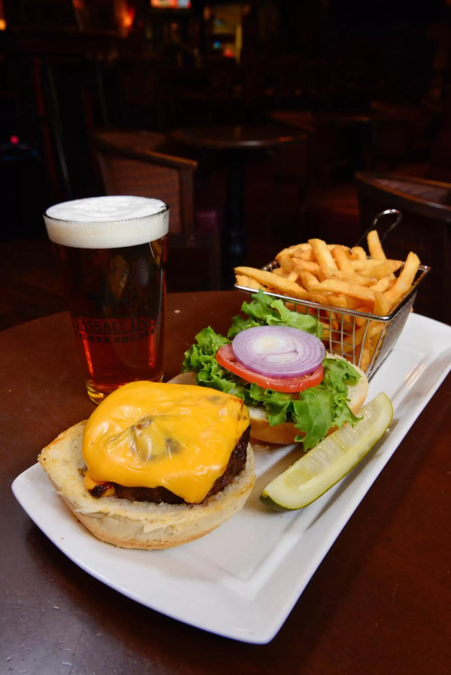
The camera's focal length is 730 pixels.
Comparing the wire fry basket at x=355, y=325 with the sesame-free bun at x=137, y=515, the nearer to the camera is the sesame-free bun.
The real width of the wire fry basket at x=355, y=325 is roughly 9.5 cm.
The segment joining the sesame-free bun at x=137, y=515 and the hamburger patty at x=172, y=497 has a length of 2.1 cm.
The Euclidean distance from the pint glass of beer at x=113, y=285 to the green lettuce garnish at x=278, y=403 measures 13.7 cm.
